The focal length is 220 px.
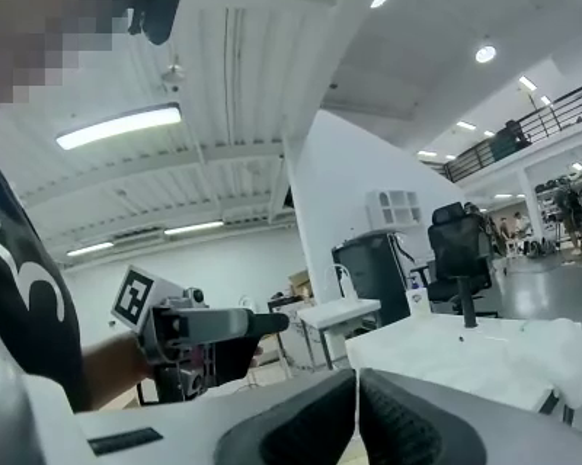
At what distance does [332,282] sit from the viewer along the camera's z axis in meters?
2.208

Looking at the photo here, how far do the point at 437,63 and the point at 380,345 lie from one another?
726.7 centimetres

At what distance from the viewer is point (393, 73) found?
5.071m

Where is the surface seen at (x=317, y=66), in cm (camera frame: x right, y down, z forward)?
(13.5, -133.6, 158.5)

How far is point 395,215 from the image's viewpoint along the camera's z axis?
3274 millimetres

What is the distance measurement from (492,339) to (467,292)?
0.182 m

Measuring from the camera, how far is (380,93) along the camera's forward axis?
230.80 inches

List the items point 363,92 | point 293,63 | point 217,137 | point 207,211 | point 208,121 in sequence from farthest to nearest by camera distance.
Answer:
point 363,92, point 207,211, point 217,137, point 208,121, point 293,63

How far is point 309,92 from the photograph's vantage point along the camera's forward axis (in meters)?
1.871

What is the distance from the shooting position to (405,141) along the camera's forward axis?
699.9cm

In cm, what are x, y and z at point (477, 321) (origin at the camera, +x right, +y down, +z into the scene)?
(62.3, 30.1, 52.7)

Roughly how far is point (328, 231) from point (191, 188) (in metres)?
2.618

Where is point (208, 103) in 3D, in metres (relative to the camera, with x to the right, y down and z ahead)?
(-0.870, -1.279, 2.145)

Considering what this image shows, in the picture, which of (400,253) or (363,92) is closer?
(400,253)

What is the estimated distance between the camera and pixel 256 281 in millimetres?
5262

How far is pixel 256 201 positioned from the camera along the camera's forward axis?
4545 millimetres

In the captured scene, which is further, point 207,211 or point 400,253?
point 207,211

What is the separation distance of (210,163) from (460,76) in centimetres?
704.3

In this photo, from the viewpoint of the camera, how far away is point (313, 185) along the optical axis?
2.472 m

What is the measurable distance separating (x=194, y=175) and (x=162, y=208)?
1322 mm

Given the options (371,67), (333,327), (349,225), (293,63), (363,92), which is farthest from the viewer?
(363,92)

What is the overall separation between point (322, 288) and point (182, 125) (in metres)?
2.319
